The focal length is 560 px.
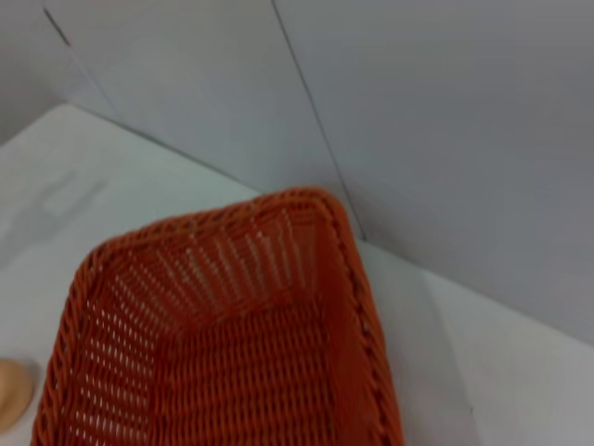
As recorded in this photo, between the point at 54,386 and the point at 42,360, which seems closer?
the point at 54,386

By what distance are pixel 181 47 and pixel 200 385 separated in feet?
0.856

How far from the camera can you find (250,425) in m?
0.383

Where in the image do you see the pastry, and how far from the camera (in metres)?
(14, 393), 0.452 metres

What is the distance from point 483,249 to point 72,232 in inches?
17.26

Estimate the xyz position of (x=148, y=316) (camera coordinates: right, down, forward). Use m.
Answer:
(-0.121, 0.072, 0.441)

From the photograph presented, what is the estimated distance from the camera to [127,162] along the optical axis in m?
0.664

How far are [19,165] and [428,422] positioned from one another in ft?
2.065

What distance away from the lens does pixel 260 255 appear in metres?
0.421

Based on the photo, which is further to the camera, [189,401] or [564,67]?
[189,401]

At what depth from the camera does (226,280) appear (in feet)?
1.434

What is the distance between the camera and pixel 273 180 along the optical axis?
0.514 meters

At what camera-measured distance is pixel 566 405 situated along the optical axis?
337 mm

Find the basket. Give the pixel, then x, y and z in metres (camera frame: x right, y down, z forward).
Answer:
(233, 363), at (-0.053, 0.105, 0.423)

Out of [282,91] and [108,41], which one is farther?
[108,41]

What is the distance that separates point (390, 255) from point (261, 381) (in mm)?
141

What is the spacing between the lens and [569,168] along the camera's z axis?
26.4 centimetres

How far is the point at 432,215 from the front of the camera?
1.222 feet

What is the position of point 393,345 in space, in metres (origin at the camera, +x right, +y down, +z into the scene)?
(0.064, 0.086, 0.400)
